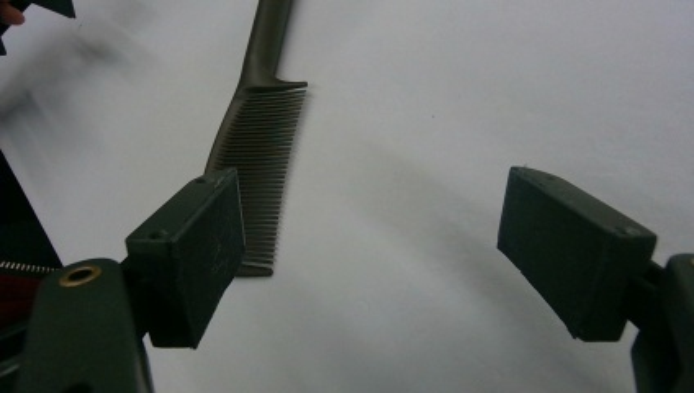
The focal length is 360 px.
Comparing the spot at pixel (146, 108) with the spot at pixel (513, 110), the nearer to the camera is the spot at pixel (513, 110).
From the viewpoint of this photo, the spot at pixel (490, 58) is 16.3 centimetres away.
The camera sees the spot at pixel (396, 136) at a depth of 16.6 centimetres.
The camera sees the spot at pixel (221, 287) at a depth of 8.7 centimetres.
